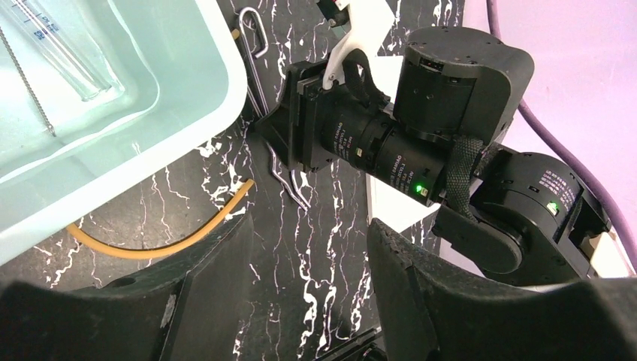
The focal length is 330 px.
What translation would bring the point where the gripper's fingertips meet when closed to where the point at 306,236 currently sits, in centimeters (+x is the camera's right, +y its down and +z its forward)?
(-0.7, 5.3, 29.0)

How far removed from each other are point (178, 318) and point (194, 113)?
5.82 inches

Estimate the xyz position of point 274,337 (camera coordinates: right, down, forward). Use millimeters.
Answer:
(-51, 203, 427)

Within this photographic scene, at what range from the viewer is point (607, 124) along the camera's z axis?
51.8 cm

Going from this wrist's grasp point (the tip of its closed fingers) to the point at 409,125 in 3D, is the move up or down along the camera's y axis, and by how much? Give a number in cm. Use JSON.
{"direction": "up", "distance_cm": 5.6}

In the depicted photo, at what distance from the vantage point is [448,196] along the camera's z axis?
21.0 centimetres

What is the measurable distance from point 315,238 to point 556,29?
0.553 m

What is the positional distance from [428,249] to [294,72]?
54.5 cm

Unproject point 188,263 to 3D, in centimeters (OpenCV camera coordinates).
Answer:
(-3.4, 2.2, 8.9)

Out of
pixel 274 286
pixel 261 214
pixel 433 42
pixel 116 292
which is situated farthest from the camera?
pixel 274 286

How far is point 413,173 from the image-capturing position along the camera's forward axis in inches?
9.01

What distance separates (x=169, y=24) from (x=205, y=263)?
0.534ft

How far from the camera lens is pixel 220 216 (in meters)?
0.344

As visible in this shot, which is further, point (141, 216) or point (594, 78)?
point (594, 78)

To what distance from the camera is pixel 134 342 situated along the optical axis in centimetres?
5.6

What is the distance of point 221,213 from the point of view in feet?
1.125

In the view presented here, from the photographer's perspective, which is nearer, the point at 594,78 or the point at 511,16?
the point at 594,78

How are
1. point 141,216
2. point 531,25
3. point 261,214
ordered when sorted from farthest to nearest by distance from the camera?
point 531,25 > point 261,214 > point 141,216

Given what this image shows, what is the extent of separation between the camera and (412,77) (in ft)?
0.630

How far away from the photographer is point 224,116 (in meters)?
0.184

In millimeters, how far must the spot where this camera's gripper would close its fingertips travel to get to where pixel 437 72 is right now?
111

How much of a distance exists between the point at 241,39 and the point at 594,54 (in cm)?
56.9

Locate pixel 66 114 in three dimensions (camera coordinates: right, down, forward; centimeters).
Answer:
(-18.8, -5.3, 24.5)

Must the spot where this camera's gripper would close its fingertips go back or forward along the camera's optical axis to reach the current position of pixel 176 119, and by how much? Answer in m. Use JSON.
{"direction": "forward", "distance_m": 0.052}

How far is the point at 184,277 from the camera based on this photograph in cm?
7.9
